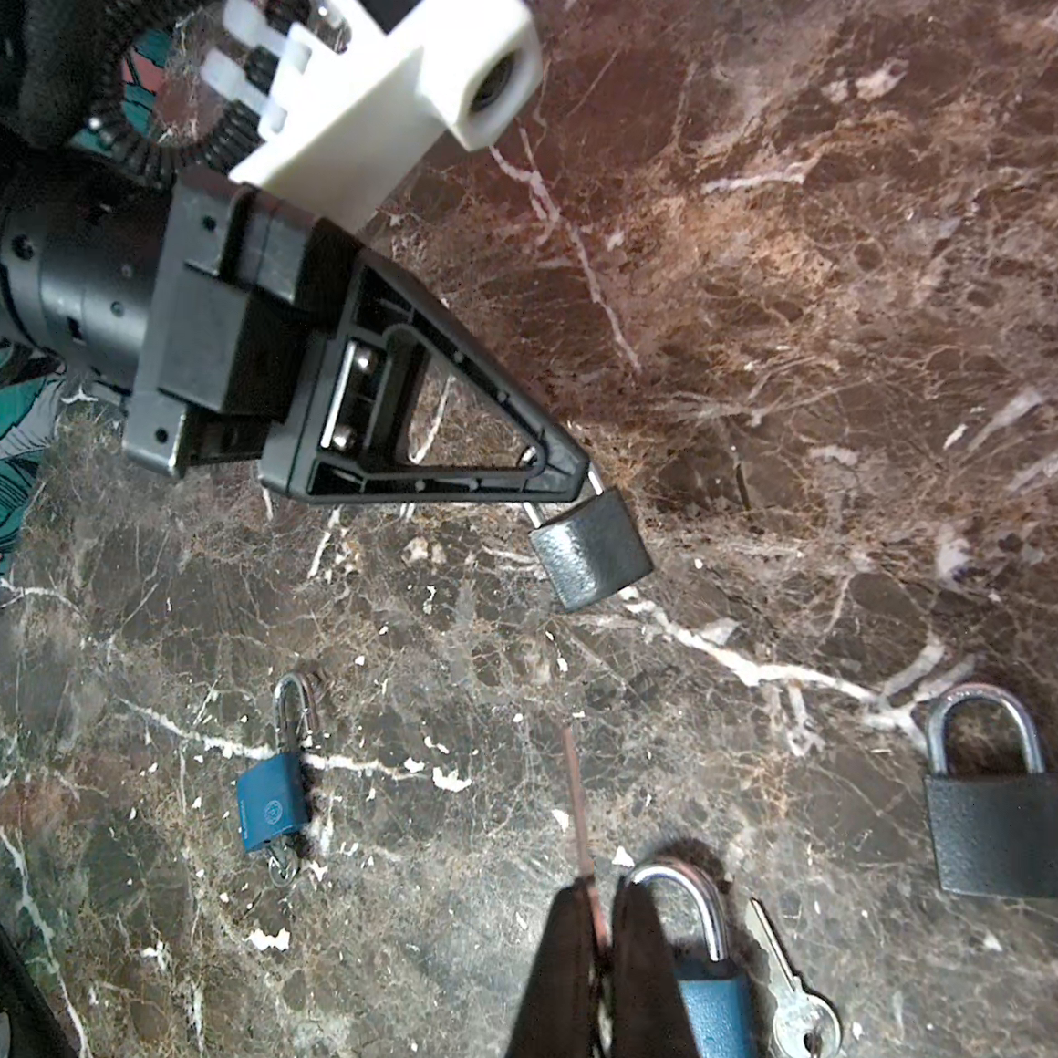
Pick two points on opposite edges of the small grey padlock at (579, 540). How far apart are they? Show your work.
Actual size ≈ 3.1 cm
Edges: (540, 559), (631, 516)
Size in the image = √((631 − 540)² + (559 − 516)²) = 101 px
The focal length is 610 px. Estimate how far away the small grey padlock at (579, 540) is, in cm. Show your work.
Distance = focal length × actual size ÷ size in the image = 610 × 3.1 ÷ 101 = 18.7 cm
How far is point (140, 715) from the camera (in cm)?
39.7
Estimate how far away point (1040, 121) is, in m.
0.194
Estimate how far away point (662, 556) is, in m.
0.233
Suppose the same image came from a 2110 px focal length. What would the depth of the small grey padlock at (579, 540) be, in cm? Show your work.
Distance = focal length × actual size ÷ size in the image = 2110 × 3.1 ÷ 101 = 64.8 cm
